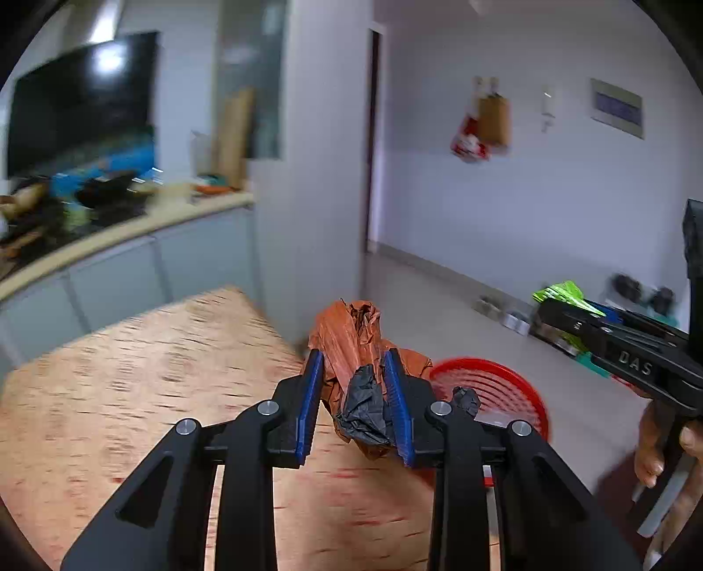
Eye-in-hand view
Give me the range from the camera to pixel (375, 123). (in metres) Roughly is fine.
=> 1.88
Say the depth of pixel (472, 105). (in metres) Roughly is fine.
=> 1.35
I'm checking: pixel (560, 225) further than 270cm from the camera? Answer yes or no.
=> no
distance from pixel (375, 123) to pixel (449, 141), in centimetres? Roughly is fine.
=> 65
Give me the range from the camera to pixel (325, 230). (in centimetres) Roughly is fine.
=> 88
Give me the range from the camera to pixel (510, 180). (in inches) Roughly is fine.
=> 55
